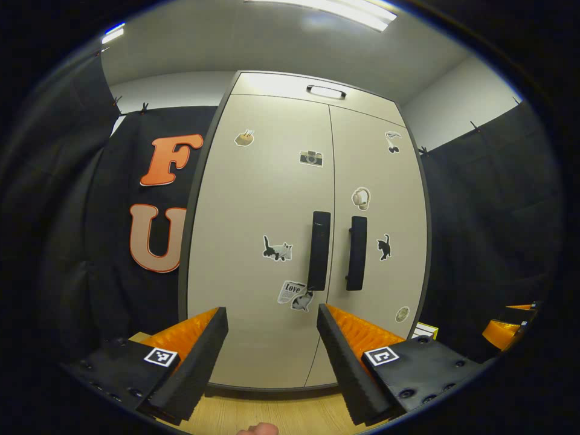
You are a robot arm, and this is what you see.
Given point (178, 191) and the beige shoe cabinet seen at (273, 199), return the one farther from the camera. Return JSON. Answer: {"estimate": "point (178, 191)"}
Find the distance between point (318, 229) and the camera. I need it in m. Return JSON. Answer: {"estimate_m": 0.312}
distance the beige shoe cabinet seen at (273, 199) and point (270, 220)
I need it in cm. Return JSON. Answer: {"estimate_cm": 4.4}
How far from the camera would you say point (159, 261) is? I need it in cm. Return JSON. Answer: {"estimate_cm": 64.0}
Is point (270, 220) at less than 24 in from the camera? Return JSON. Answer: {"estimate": true}
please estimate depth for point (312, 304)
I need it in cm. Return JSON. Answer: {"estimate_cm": 31.6}
